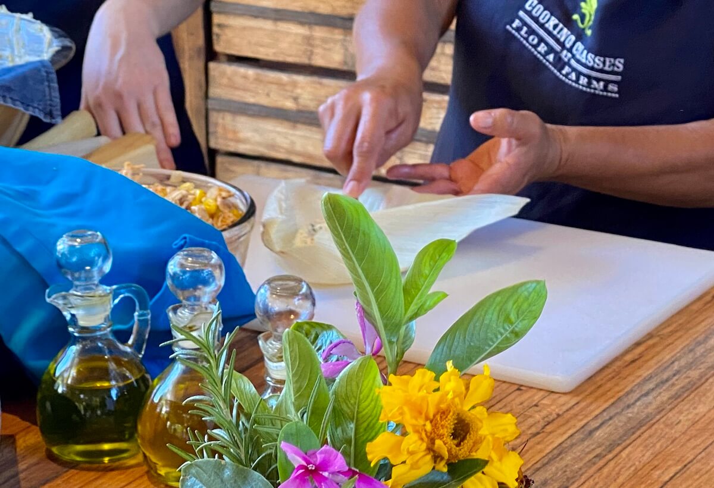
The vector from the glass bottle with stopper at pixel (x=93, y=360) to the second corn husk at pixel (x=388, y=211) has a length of 0.45 meters.
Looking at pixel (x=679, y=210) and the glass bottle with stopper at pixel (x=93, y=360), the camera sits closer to the glass bottle with stopper at pixel (x=93, y=360).
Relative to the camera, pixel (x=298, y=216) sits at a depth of 1.35 meters.
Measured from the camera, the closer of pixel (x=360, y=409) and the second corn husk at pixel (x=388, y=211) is pixel (x=360, y=409).
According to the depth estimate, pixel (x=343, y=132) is 1.46 meters from the camera.
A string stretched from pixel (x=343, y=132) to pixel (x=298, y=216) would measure 0.15 meters.
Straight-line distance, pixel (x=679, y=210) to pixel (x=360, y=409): 0.94 meters.
